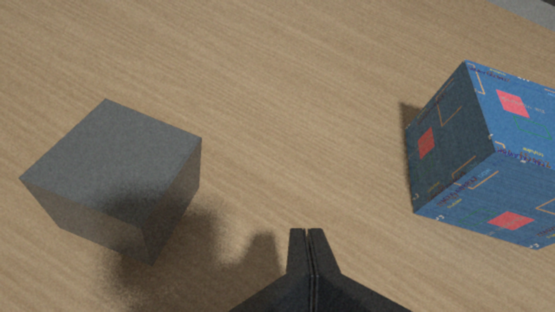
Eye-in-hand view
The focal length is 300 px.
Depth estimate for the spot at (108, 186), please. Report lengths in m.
0.123 meters

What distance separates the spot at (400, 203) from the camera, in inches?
8.6 inches

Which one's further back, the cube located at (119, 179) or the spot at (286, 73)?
The spot at (286, 73)

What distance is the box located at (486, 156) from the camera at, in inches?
6.4 inches

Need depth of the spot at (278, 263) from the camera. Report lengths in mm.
173 millimeters

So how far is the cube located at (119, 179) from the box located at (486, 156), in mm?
181 millimeters

